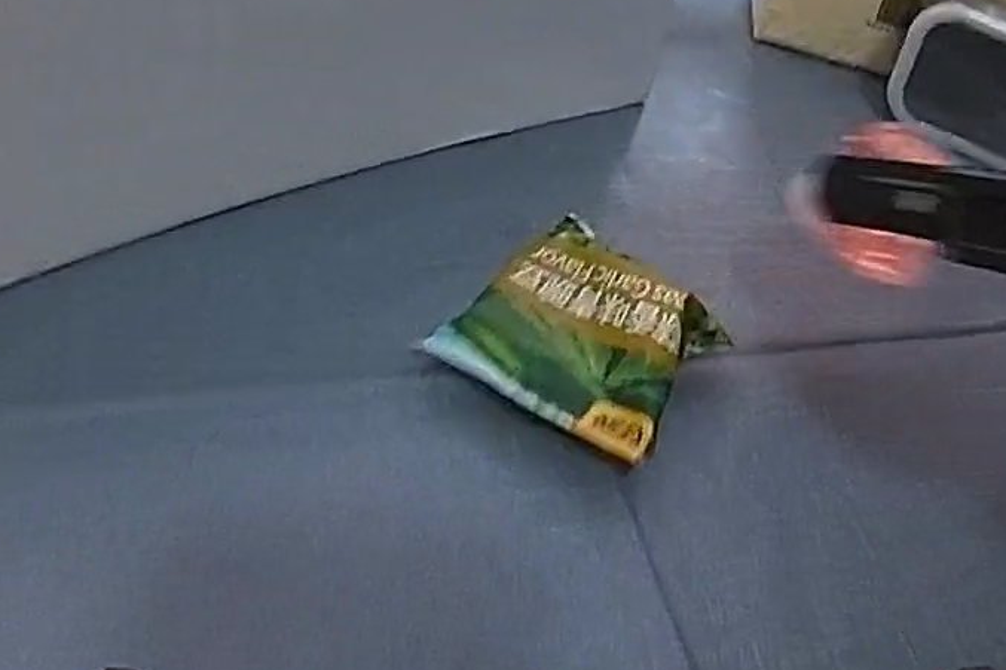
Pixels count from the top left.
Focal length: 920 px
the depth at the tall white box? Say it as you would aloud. Twenty-four centimetres
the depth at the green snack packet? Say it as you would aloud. Twenty-five centimetres
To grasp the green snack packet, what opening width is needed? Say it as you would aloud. Six centimetres
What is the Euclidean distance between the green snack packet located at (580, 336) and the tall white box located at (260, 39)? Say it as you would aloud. Thirteen centimetres
